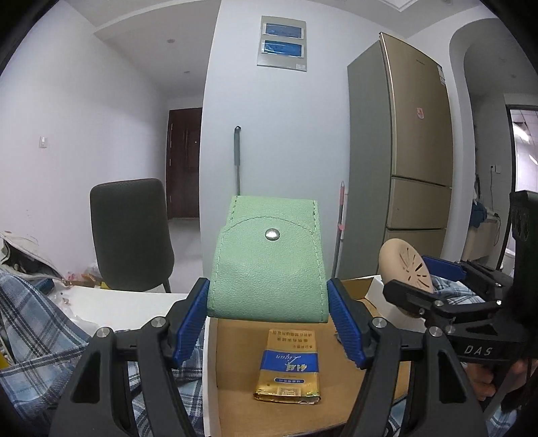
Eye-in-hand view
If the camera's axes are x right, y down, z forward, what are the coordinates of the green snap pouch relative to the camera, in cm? [0.0, 2.7, 11.7]
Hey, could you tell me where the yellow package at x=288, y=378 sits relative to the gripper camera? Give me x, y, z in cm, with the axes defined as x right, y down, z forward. [1.8, 13.5, 14.8]
